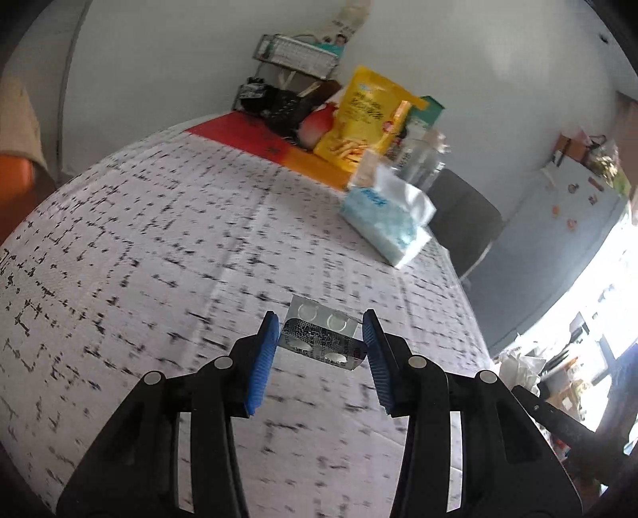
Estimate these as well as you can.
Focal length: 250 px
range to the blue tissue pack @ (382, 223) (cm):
36.3
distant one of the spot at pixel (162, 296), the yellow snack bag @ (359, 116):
yellow snack bag @ (359, 116)
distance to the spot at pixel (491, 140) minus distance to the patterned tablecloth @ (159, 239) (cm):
58.9
